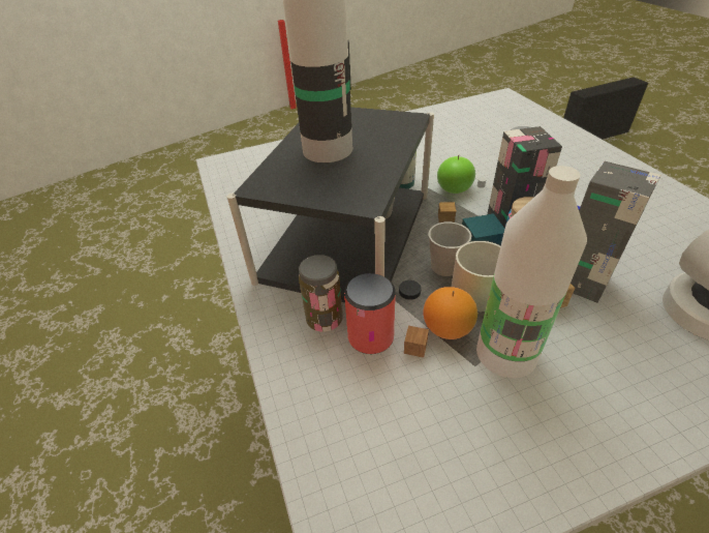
Question: Which has the larger depth value, the block seen at (x=415, y=341) or the cup seen at (x=450, y=239)?
Answer: The cup.

Question: Tell which is farther away: the jar seen at (x=320, y=292) or point (x=373, y=253).
Answer: Point (x=373, y=253).

Question: Find which of the box seen at (x=522, y=168) and point (x=373, y=299) lies farther from the camera.
Answer: The box seen at (x=522, y=168).

